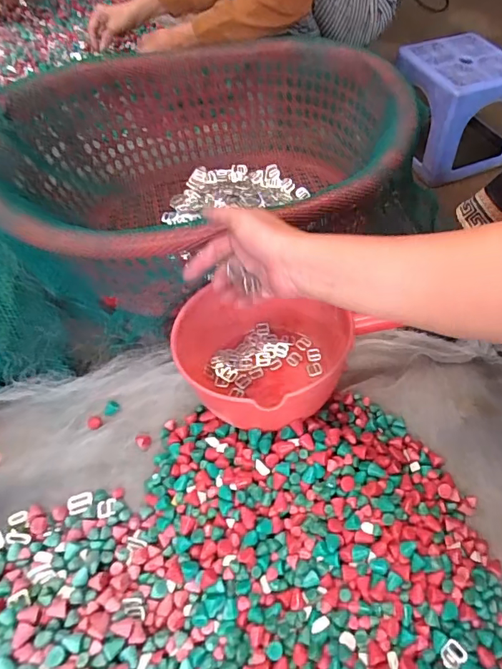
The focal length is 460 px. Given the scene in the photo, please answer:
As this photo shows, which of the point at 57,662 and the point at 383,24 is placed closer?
the point at 57,662

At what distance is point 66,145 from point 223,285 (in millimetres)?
439

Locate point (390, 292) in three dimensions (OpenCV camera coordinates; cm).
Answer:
(10.5, -3.2, 32.2)

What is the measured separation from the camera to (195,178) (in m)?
0.759

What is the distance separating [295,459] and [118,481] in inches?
7.49

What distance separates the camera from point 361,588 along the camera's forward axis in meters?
0.438

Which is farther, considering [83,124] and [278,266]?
[83,124]

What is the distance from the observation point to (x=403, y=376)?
542 millimetres

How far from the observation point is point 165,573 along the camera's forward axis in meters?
0.473

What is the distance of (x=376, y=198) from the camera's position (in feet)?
1.612

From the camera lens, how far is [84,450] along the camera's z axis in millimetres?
554

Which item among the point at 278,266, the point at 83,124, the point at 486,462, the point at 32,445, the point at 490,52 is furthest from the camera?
the point at 490,52

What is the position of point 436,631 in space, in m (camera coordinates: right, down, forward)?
(0.170, 0.263, 0.412)

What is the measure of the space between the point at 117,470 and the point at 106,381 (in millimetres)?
105

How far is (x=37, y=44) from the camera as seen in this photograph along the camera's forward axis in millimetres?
1032

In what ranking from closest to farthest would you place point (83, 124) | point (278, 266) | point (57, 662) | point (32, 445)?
point (278, 266) → point (57, 662) → point (32, 445) → point (83, 124)

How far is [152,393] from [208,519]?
17.0 cm

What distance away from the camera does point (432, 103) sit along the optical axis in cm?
80.5

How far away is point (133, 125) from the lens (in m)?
0.741

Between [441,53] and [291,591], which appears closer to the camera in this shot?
[291,591]

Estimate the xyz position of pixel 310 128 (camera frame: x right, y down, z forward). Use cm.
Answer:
(10.7, -35.5, 74.7)

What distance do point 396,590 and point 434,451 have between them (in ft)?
0.469

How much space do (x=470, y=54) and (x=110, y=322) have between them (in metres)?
0.900
